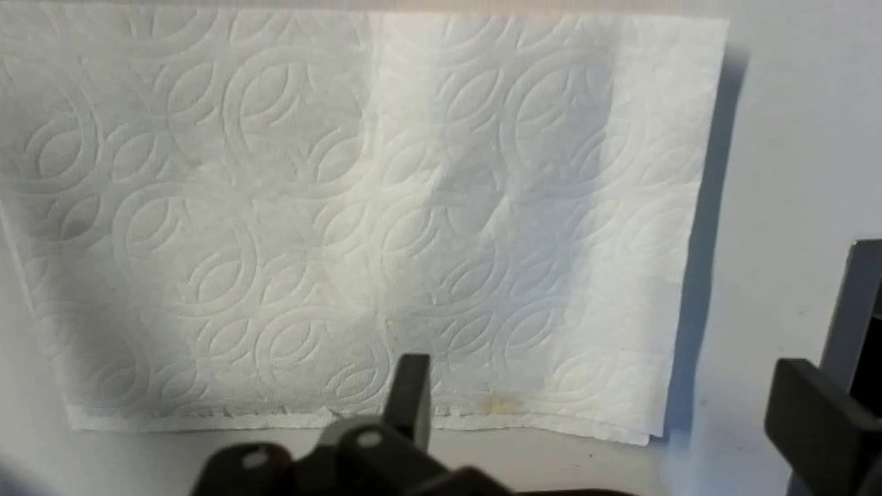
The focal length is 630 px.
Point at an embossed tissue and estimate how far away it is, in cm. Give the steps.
Location: (339, 214)
Endpoints: (3, 213), (688, 232)
Size in pixels = sqrt((688 - 3)^2 + (232 - 213)^2) = 685 px
Physical size: about 28.3 cm
Distance from the camera = focal length * physical size / size in pixels = 630 * 28.3 / 685 = 26.0 cm
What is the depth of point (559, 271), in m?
0.274
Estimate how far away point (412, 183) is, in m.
0.256
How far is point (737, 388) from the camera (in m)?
0.307
